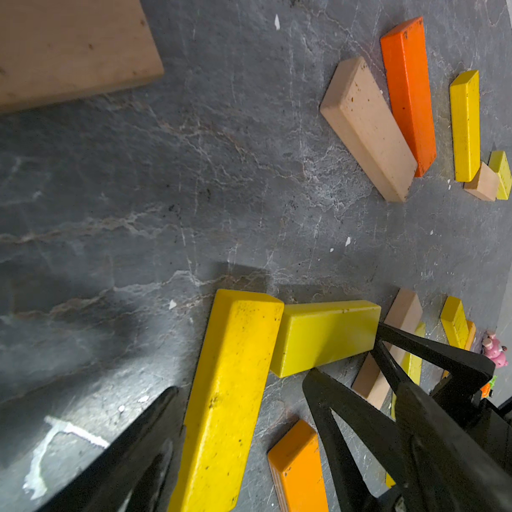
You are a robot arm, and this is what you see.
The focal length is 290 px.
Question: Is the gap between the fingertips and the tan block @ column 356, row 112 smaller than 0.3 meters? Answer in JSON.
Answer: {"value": true}

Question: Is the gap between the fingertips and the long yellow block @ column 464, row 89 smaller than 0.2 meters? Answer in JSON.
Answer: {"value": false}

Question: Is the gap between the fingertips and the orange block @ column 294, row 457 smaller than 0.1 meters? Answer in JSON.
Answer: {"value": true}

